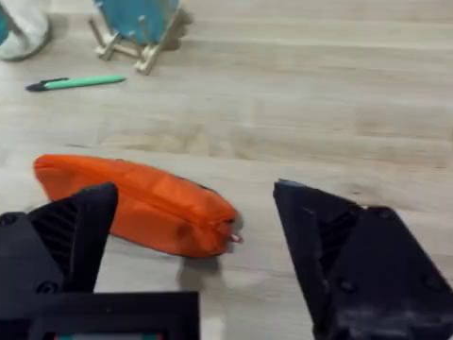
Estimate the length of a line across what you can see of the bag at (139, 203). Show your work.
Physical span ~ 22.2 cm
Edges: (33, 168), (232, 234)
Span in the image = sqrt((232 - 33)**2 + (234 - 168)**2) = 210 px
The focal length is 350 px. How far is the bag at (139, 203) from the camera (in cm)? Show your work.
Distance = focal length * physical span / span in the image = 350 * 22.2 / 210 = 37.0 cm
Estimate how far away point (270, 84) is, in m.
0.471
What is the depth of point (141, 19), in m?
0.444
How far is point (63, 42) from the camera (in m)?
0.535
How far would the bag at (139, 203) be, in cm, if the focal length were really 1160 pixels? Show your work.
Distance = focal length * physical span / span in the image = 1160 * 22.2 / 210 = 122.6 cm
